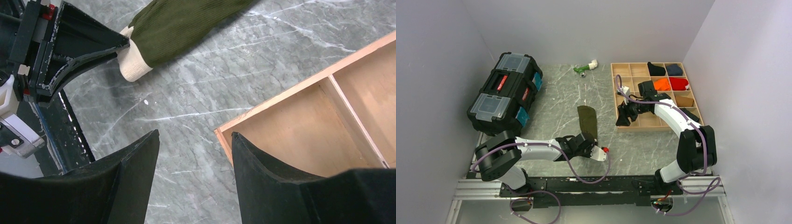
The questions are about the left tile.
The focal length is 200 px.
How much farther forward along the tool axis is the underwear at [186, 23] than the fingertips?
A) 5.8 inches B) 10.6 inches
A
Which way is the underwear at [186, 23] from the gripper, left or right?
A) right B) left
B
